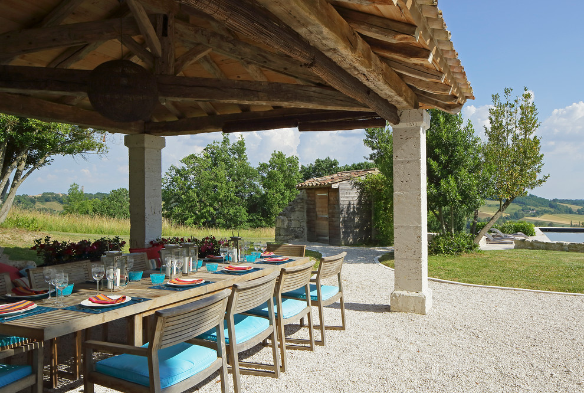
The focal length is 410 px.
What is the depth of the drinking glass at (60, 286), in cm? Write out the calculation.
Endpoints: (61, 273), (61, 306)
True span ≈ 20.4 cm
Apparent span = 306 - 273 = 33 px
Depth = focal length × true span / apparent span = 410 × 20.4 / 33 = 253.5 cm
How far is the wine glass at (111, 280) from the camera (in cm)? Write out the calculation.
Endpoints: (113, 267), (110, 291)
True span ≈ 16.0 cm
Apparent span = √((113 - 110)² + (291 - 267)²) = 24 px
Depth = focal length × true span / apparent span = 410 × 16.0 / 24 = 273.3 cm
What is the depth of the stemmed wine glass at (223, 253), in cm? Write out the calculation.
Endpoints: (224, 244), (224, 263)
True span ≈ 18.1 cm
Apparent span = 263 - 244 = 19 px
Depth = focal length × true span / apparent span = 410 × 18.1 / 19 = 390.6 cm
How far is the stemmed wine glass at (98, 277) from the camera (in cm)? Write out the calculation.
Endpoints: (97, 263), (97, 294)
True span ≈ 19.5 cm
Apparent span = 294 - 263 = 31 px
Depth = focal length × true span / apparent span = 410 × 19.5 / 31 = 257.9 cm
